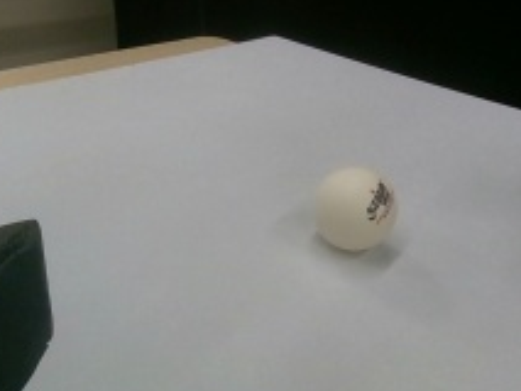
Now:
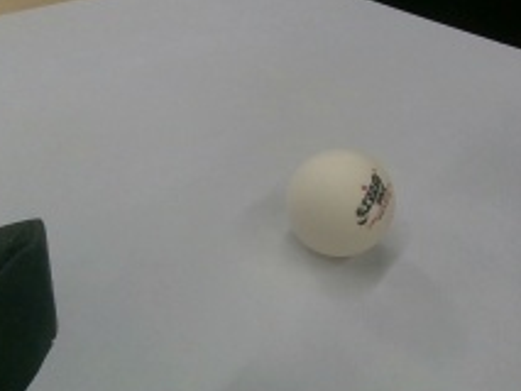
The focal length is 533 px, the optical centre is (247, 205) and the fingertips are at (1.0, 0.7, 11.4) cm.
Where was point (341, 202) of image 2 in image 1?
[354, 202]
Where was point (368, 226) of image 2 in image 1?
[376, 221]
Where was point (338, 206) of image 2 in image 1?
[352, 205]
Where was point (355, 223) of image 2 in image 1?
[367, 219]
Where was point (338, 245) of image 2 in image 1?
[354, 239]
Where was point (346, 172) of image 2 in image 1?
[358, 180]
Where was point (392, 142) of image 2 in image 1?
[396, 172]
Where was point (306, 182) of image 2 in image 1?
[326, 189]
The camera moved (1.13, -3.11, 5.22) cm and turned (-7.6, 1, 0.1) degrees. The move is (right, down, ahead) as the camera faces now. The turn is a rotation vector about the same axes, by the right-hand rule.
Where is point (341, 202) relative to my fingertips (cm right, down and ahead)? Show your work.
Match in image 1: (354, 202)
Lens distortion: small
Corrected for the turn = (354, 202) rotated by (7.6, -1, -0.1) degrees = (345, 131)
Parallax in y = 131 - 202 = -71 px
Pixels from centre = 131 - 205 = -74 px
Depth = (focal length × move down - pixels from centre × move ahead) / parallax = (533 × (-3.11) - (-74) × 5.22) / (-71) = (-1657.63 - (-386.28)) / (-71) = -1271.35 / (-71) = 17.9 cm
Right of the camera = (x - centre x) × depth / focal length = (341 - 247) × 17.9 / 533 = 3.2 cm
Down from the camera = (y - centre y) × depth / focal length = (202 - 205) × 17.9 / 533 = -0.1 cm
From the fingertips = (right, down, depth) - fingertips = (3.2, -0.1, 17.9) - (1.0, 0.7, 11.4) = (2.2, -0.8, 6.5) cm
Is that point where the fingertips would close? no
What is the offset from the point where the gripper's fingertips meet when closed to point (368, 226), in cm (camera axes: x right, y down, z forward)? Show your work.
Match in image 1: (376, 221)
Lens distortion: small
Corrected for the turn = (376, 221) rotated by (7.6, -1, -0.1) degrees = (367, 150)
Parallax in y = 150 - 226 = -76 px
Pixels from centre = 150 - 205 = -55 px
Depth = (focal length × move down - pixels from centre × move ahead) / parallax = (533 × (-3.11) - (-55) × 5.22) / (-76) = (-1657.63 - (-287.1)) / (-76) = -1370.53 / (-76) = 18.0 cm
Right of the camera = (x - centre x) × depth / focal length = (368 - 247) × 18.0 / 533 = 4.1 cm
Down from the camera = (y - centre y) × depth / focal length = (226 - 205) × 18.0 / 533 = 0.7 cm
From the fingertips = (right, down, depth) - fingertips = (4.1, 0.7, 18.0) - (1.0, 0.7, 11.4) = (3.1, 0.0, 6.6) cm
Is that point where the fingertips would close? no
